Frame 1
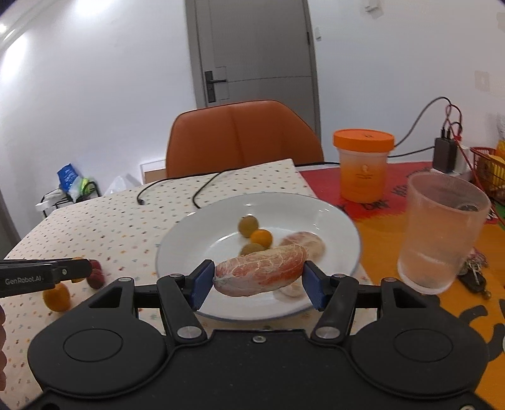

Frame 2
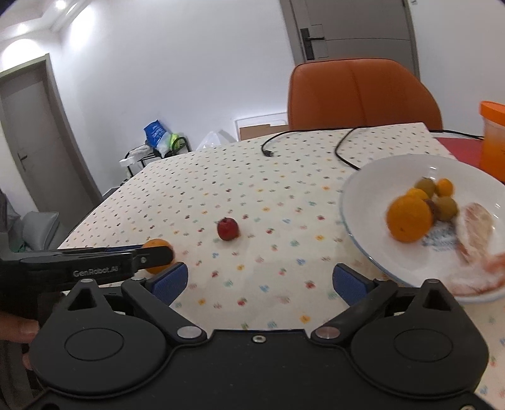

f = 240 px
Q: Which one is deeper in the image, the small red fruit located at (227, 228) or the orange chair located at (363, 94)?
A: Given the orange chair located at (363, 94) and the small red fruit located at (227, 228), the farther one from the lens is the orange chair.
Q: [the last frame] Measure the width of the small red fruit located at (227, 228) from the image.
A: The width of the small red fruit located at (227, 228) is 2.4 cm.
